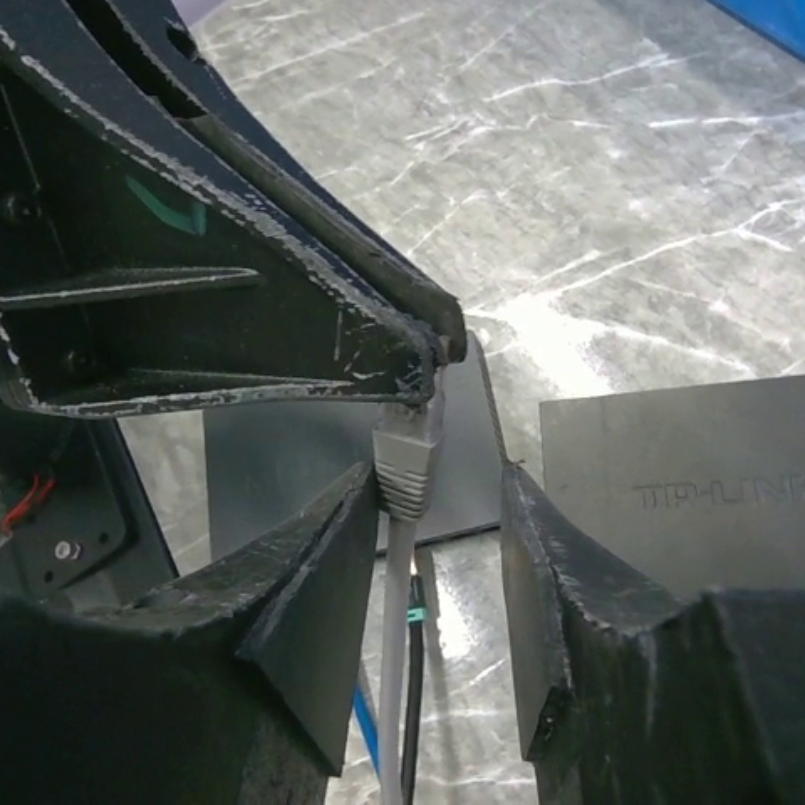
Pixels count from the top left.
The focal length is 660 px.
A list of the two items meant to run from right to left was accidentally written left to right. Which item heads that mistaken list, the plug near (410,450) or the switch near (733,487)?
the plug

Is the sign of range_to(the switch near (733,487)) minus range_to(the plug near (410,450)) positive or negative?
positive

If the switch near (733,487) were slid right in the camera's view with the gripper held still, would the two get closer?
no

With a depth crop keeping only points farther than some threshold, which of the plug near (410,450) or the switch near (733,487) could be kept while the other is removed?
the switch

